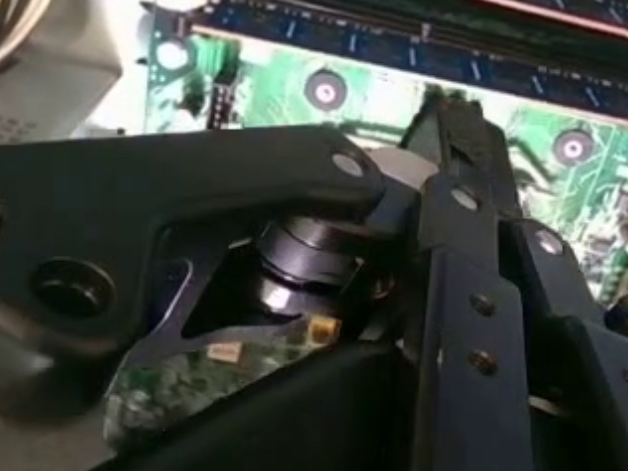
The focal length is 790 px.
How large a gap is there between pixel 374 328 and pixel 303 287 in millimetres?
14

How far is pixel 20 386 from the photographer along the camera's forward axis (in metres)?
0.069

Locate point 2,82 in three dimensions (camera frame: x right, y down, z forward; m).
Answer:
(-0.082, -0.041, 0.221)

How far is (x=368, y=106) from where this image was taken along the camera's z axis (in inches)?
8.89

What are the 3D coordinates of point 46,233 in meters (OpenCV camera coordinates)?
(-0.024, 0.000, 0.077)

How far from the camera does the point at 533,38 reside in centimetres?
20.7

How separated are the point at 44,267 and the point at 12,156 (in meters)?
0.016

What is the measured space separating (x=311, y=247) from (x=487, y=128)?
0.199 ft

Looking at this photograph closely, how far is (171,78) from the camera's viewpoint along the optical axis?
22.8 centimetres

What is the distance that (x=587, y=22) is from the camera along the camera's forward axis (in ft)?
0.570

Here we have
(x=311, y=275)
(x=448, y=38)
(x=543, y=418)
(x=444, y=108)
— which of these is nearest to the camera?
(x=543, y=418)

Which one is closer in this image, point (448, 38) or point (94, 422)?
point (94, 422)

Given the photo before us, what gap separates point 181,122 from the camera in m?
0.235

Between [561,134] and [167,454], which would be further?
[561,134]

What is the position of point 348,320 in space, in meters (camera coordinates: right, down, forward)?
(0.005, 0.012, 0.112)

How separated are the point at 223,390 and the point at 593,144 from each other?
156 mm

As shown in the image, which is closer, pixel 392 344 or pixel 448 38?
pixel 392 344

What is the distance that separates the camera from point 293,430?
0.074 m

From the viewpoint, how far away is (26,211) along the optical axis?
0.078 metres

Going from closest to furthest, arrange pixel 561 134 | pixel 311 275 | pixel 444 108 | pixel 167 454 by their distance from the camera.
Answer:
pixel 167 454 < pixel 311 275 < pixel 444 108 < pixel 561 134

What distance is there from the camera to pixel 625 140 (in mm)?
222
